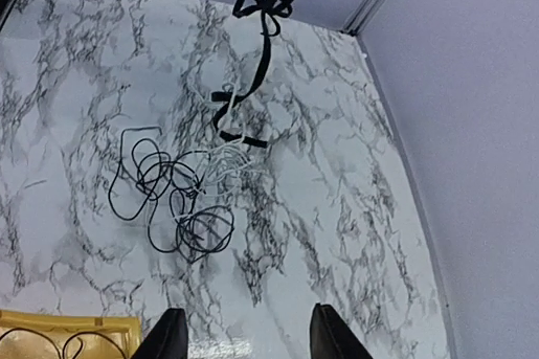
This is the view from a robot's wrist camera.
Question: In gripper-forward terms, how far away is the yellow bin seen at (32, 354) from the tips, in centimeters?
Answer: around 9.1 cm

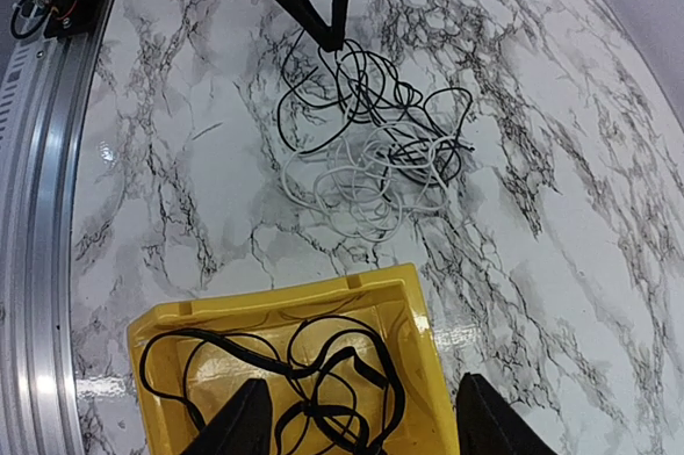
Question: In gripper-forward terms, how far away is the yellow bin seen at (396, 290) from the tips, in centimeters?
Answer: around 11.0 cm

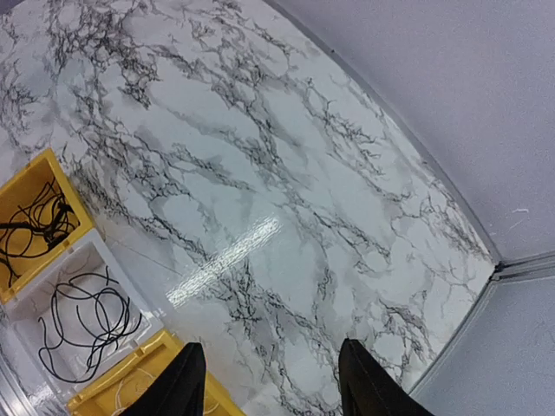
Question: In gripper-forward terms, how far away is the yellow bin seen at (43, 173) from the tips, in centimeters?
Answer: around 21.6 cm

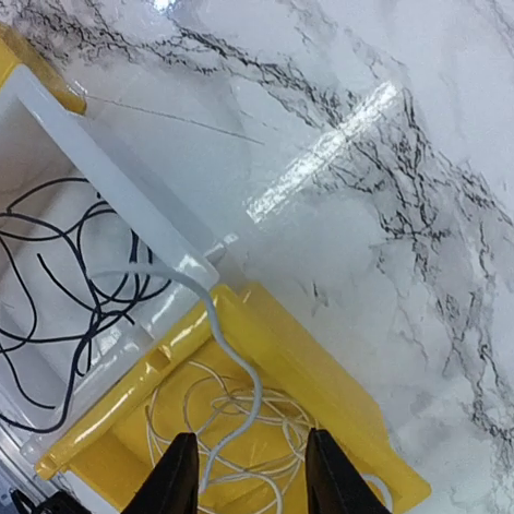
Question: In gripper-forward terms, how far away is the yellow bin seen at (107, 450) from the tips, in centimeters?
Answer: around 7.2 cm

